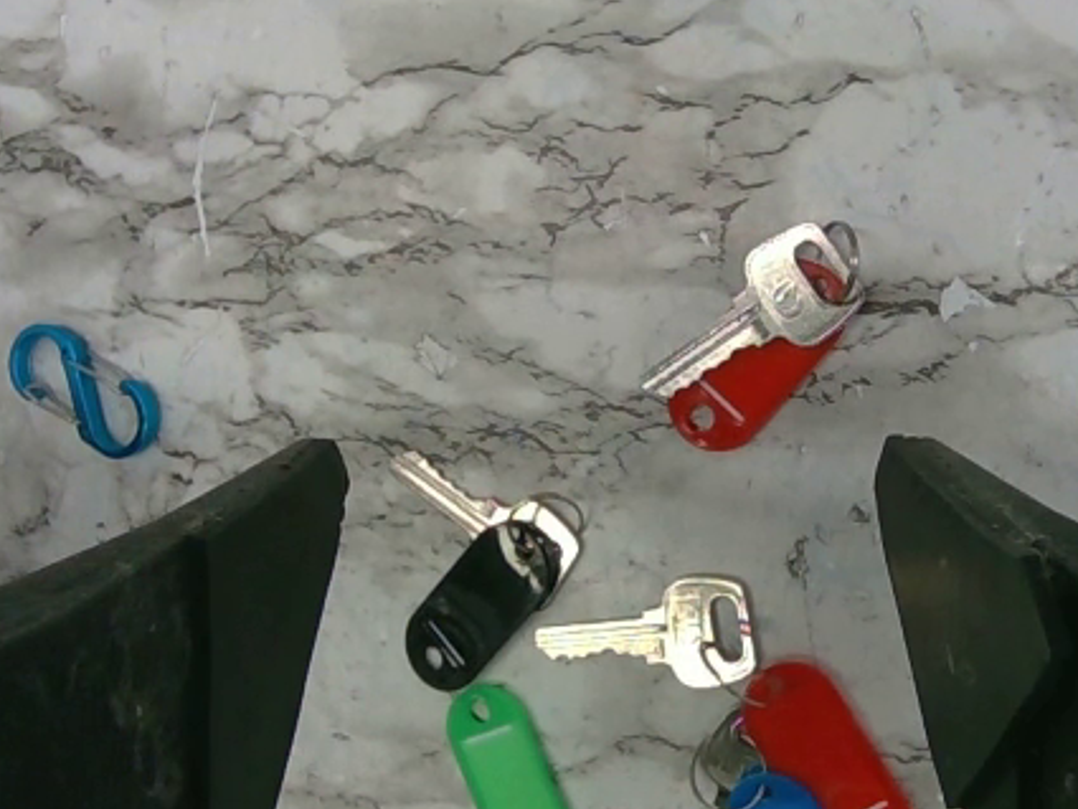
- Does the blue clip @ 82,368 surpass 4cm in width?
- No
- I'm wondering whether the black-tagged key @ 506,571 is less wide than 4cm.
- Yes
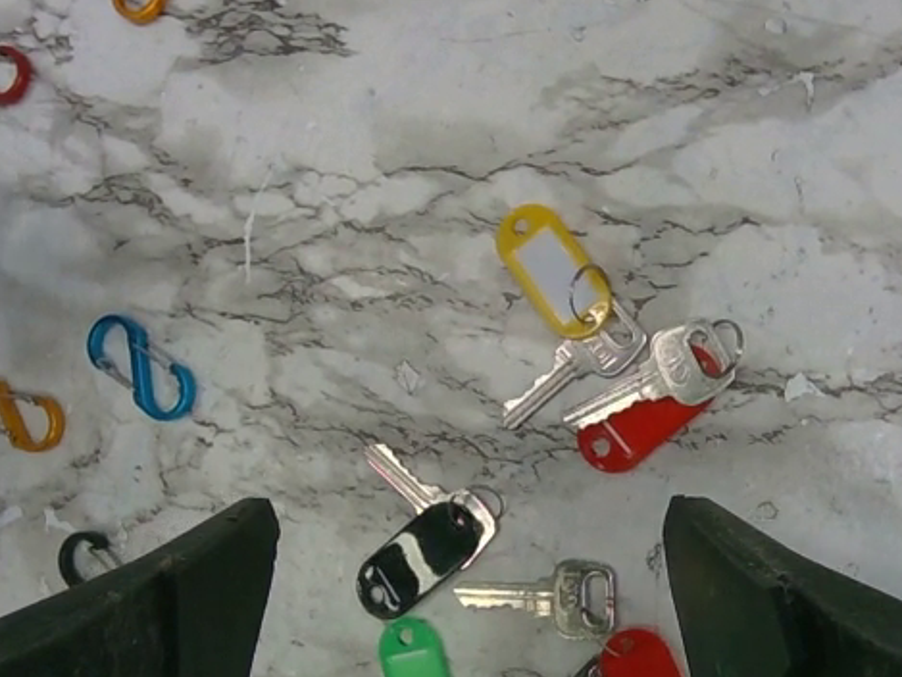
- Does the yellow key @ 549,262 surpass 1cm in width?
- Yes
